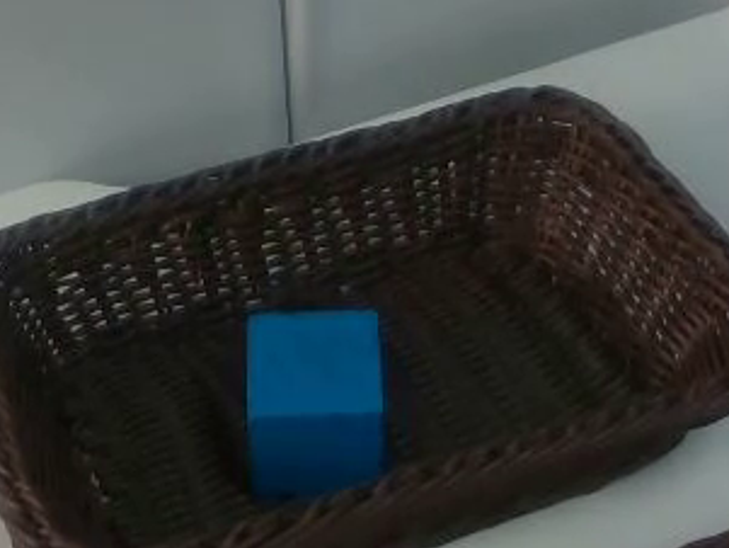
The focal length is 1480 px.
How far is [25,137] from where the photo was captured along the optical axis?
71.3 centimetres

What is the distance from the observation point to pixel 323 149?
631mm

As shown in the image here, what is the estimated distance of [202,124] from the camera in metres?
0.759

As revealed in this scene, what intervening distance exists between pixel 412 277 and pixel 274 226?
2.63 inches

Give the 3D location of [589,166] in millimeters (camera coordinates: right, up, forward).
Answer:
(95, 45, 643)

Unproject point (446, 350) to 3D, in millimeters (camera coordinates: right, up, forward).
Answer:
(34, -32, 620)

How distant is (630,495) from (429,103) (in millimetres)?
285

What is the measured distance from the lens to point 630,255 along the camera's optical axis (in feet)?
2.033

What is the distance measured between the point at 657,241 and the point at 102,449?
0.237 m

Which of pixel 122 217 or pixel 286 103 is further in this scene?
pixel 286 103

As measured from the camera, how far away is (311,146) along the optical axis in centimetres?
63.3

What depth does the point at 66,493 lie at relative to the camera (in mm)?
528

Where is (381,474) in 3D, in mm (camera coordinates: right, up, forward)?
(7, -74, 548)

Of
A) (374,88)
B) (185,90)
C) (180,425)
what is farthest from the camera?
(374,88)

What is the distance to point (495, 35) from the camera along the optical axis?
0.814 metres

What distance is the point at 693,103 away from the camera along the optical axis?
2.528 feet

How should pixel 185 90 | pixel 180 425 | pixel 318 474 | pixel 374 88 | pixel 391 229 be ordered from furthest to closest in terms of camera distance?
pixel 374 88, pixel 185 90, pixel 391 229, pixel 180 425, pixel 318 474

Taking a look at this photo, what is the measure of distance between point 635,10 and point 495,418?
34.3 centimetres

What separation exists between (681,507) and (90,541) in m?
0.227

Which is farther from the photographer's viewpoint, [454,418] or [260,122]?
[260,122]

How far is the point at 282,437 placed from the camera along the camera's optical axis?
532 millimetres

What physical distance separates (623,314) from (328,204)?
131 mm

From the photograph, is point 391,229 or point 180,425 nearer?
point 180,425
